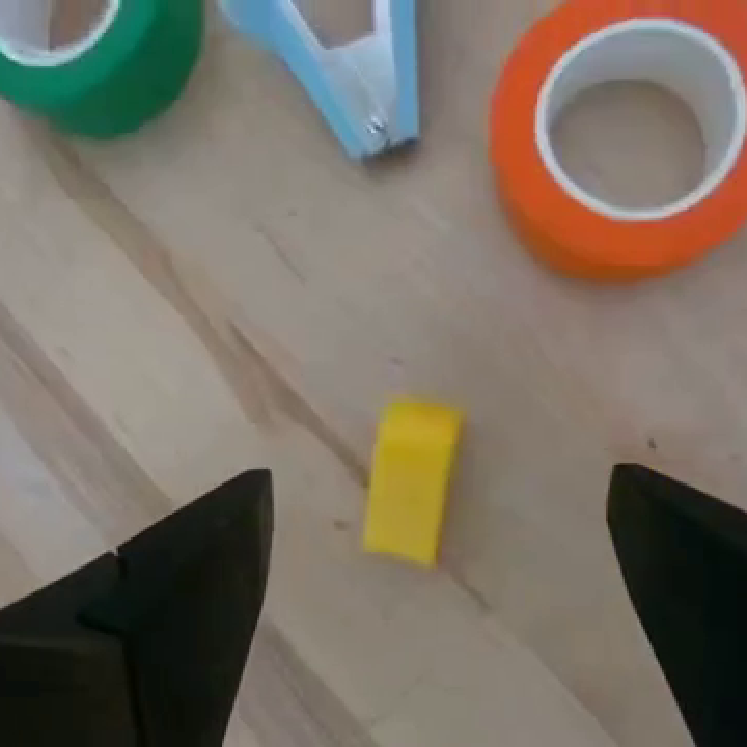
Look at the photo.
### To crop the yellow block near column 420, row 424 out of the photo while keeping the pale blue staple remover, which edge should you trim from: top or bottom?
Bottom

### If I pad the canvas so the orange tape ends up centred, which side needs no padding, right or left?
Left

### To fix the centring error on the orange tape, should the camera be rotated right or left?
Right

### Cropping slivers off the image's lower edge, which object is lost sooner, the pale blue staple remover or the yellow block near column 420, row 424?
The yellow block

